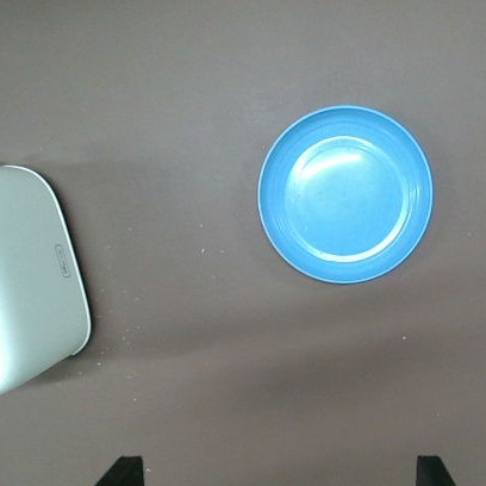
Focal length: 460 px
Moving the toaster away from the photo's centre by pulling: which side is the puller on, left or right?
Left.
Hooking the blue plate near [346, 197] and towing it leftward across the picture would take it which way, toward the centre or away from the centre?
Toward the centre.
If the image were rotated by two quarter turns, would the toaster sit on the left or right?
Right.
